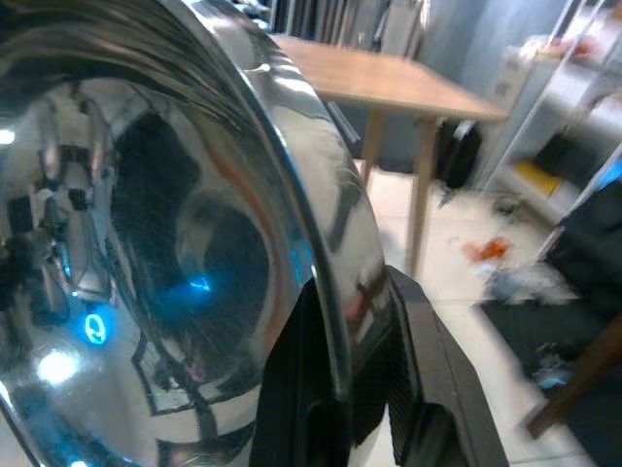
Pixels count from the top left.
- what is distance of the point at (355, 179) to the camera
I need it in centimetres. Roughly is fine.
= 7
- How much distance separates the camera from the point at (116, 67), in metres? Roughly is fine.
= 0.11
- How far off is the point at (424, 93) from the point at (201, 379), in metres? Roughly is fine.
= 0.93
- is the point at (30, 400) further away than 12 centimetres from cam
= Yes.
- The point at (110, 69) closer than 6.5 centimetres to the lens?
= No.
